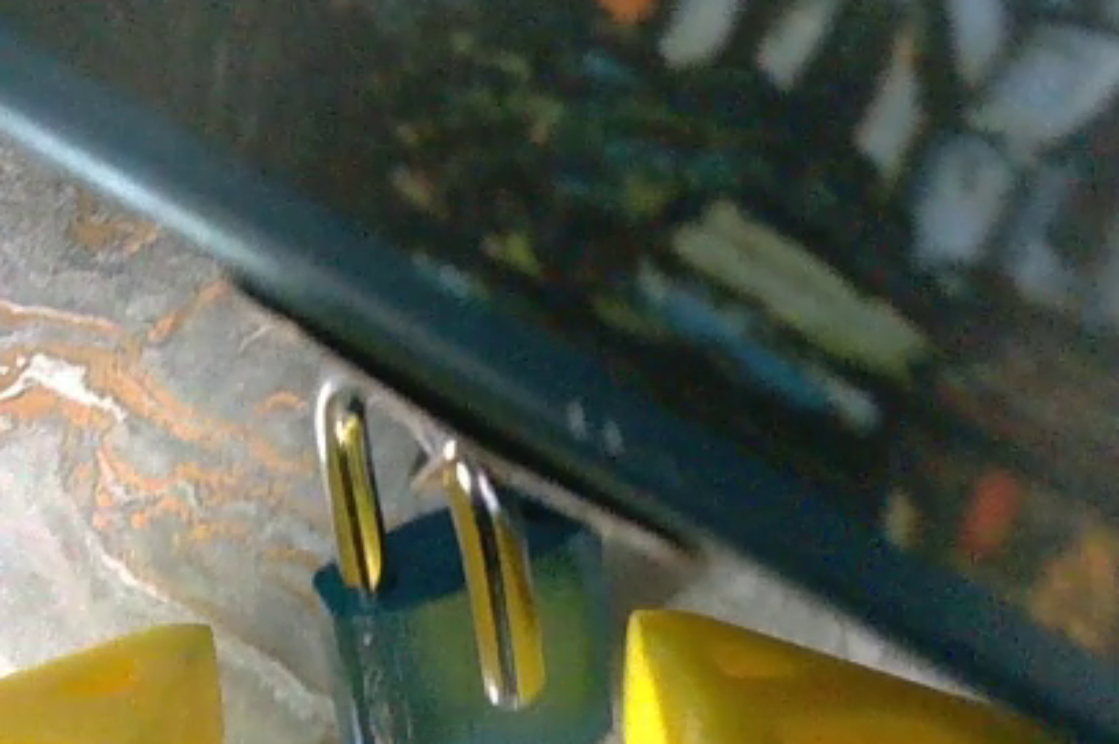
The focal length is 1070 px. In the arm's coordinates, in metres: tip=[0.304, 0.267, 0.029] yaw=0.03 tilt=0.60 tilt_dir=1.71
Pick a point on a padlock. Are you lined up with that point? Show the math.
Padlock: pixel (471, 608)
Where the gripper would land if lowered straight down: (423, 670)
Gap right in the image ≈ 0.004 m
Gap up in the image ≈ 0.005 m
Image right, in the arm's axes = (cos(yaw), sin(yaw)) = (cos(0.03), sin(0.03)) = (1.000, 0.030)
Image up, in the arm's axes = (-sin(yaw), cos(yaw)) = (-0.030, 1.000)
Move = gap right × image right + gap up × image up = 0.004 × (1.000, 0.030) + 0.005 × (-0.030, 1.000) = (0.004, 0.005) m
Goal = tip + move = (0.304, 0.267) + (0.004, 0.005) = (0.308, 0.272) m
Length of the move = √(0.004² + 0.005²) = 0.006 m
Lined up (within 0.02 m)? 0.006 < 0.02, so yes
